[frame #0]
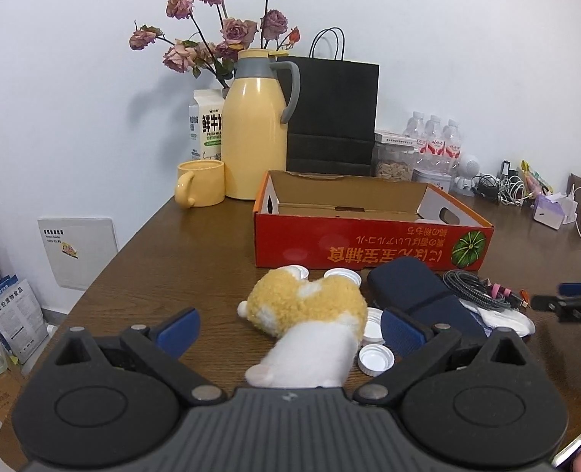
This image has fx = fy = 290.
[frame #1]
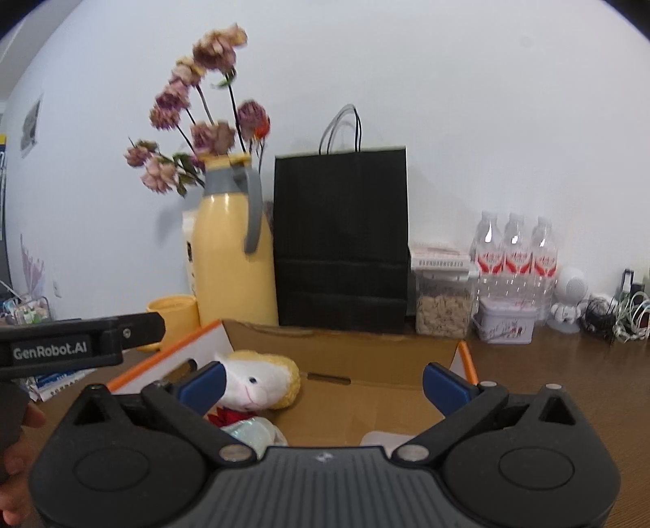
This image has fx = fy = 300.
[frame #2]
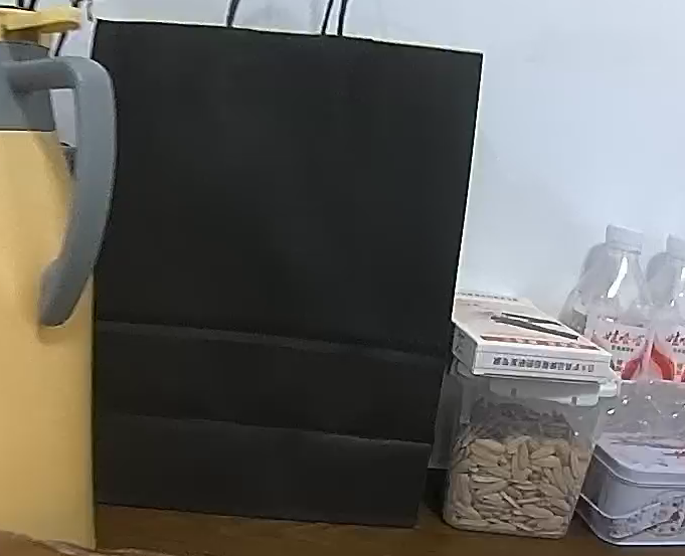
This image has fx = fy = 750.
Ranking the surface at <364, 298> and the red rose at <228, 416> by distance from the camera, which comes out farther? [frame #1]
the surface at <364, 298>
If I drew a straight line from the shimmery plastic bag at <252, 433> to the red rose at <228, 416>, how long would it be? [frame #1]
approx. 59 millimetres
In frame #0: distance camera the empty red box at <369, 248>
approx. 329 millimetres
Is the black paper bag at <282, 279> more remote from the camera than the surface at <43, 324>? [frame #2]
yes
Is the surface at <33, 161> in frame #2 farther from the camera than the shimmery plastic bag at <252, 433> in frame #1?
yes
